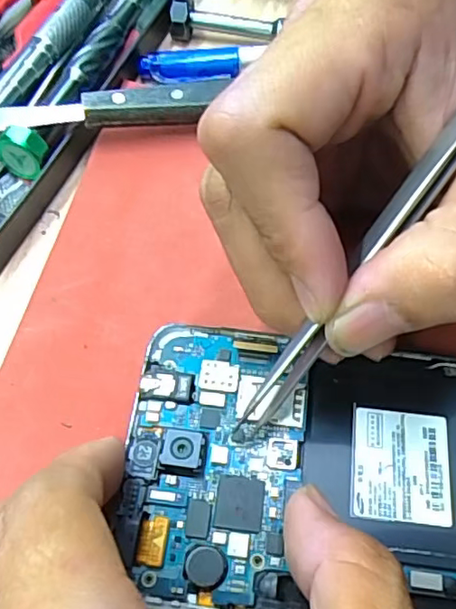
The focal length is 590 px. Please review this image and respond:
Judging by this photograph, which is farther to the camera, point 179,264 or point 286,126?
point 179,264

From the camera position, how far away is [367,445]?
0.515ft

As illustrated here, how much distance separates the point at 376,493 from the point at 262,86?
0.102 metres

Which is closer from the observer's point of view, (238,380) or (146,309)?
(238,380)

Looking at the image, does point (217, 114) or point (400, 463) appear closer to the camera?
point (217, 114)

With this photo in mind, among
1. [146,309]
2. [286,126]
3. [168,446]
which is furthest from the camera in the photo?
[146,309]

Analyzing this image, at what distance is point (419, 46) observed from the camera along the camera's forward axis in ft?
0.408

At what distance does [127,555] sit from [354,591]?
59 mm

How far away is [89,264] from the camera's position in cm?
19.0

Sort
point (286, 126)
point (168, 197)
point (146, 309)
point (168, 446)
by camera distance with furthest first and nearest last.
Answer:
point (168, 197), point (146, 309), point (168, 446), point (286, 126)

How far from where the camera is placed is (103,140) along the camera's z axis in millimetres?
220

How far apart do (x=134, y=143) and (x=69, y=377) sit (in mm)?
95

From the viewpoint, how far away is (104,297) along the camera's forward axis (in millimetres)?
184

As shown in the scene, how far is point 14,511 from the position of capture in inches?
3.96

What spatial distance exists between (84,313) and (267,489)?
0.256 feet

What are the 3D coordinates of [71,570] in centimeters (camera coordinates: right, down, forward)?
(-2.3, 4.0, 8.5)

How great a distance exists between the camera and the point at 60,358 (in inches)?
6.77

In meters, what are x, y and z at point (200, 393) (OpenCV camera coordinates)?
(-0.007, 0.025, 0.160)

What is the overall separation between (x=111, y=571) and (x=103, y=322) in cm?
10.1

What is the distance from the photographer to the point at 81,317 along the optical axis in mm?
180

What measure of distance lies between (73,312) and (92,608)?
0.114m

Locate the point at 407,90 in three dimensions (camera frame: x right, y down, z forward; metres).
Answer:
(0.039, -0.045, 0.130)

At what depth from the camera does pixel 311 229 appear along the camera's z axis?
0.402ft
